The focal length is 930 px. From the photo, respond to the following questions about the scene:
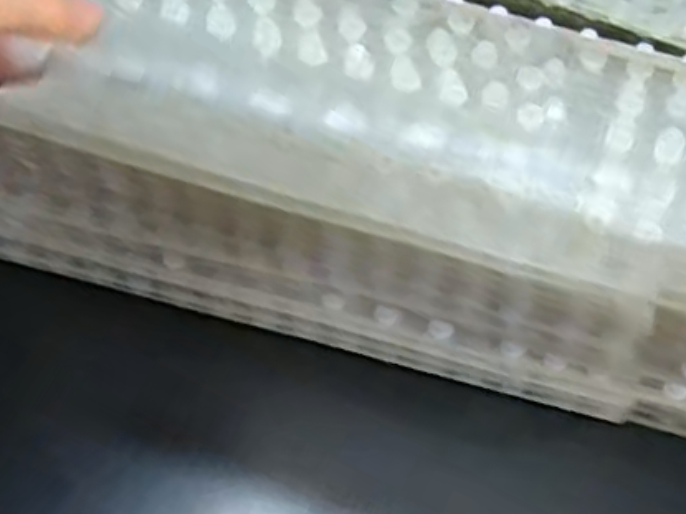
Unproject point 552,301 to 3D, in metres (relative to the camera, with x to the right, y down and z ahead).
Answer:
(0.081, 0.017, 0.352)

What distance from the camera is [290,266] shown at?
0.397 meters

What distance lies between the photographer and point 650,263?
12.85 inches

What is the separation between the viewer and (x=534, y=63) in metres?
0.380

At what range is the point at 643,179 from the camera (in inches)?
13.63

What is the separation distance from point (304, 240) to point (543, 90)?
4.42 inches

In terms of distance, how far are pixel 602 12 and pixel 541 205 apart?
4.21 inches

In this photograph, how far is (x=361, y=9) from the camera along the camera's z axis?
40.1cm

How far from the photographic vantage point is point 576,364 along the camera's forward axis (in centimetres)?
38.3

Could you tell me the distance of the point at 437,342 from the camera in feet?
1.305

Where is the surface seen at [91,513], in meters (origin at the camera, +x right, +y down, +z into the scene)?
(-0.104, 0.108, 0.391)

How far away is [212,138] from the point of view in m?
0.373

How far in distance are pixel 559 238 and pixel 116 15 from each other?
198mm

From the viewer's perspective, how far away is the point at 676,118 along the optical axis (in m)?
0.362

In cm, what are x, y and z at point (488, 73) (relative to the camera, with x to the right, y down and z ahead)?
(5.9, -7.2, 37.8)

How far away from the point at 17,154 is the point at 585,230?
9.74 inches
